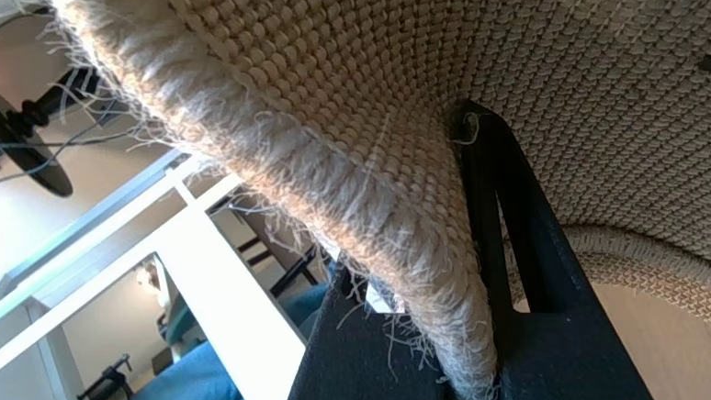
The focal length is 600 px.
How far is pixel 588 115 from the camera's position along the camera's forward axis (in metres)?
0.152

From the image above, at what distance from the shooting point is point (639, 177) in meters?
0.163

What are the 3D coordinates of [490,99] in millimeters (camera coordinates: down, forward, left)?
(-26, 149, -34)

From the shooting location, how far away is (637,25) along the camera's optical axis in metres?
0.125

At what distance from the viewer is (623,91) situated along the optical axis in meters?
0.142

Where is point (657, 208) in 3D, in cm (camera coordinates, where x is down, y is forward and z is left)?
(0.3, 16.9, -8.8)

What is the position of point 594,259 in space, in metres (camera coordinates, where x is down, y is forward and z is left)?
(0.019, 0.184, -0.075)

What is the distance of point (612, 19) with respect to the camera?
0.414ft

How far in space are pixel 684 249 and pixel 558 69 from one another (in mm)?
78

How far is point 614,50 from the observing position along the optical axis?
134 mm

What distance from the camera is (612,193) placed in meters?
0.171

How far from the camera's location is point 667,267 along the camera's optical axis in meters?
0.178

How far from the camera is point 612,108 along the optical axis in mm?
148
